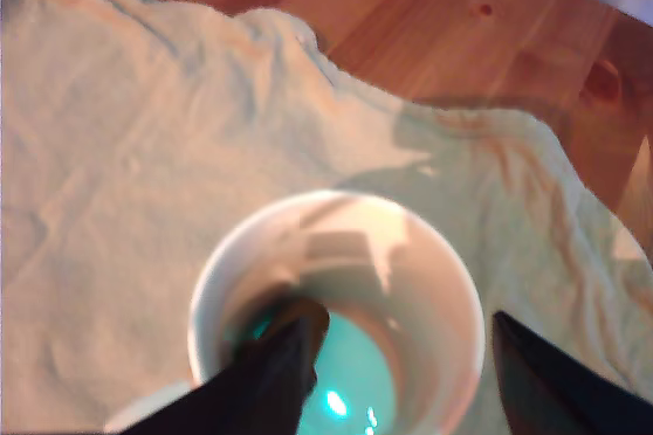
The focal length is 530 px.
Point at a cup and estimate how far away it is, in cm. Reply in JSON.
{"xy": [355, 250], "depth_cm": 18.2}
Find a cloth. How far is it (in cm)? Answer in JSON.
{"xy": [159, 121], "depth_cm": 25.5}
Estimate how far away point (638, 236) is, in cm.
28.0
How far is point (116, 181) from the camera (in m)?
0.24
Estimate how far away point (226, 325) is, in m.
0.16
